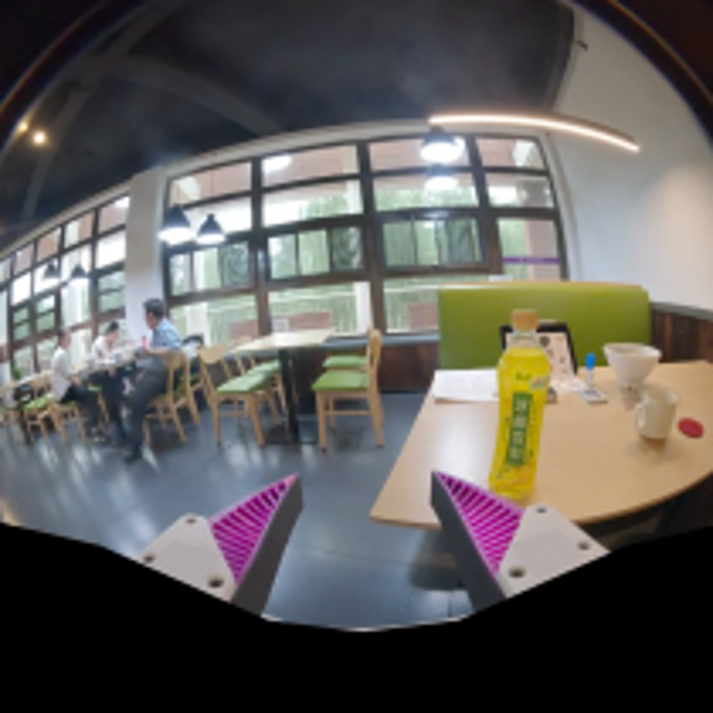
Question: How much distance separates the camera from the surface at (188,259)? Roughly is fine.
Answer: 10 feet

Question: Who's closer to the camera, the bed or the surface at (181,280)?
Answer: no bed in view

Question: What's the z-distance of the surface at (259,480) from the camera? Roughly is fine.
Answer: 6 feet

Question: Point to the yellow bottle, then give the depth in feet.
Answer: (521,419), 1 foot

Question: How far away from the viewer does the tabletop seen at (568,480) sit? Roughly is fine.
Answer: 1 foot

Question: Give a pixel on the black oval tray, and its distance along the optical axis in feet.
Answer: black oval tray not found

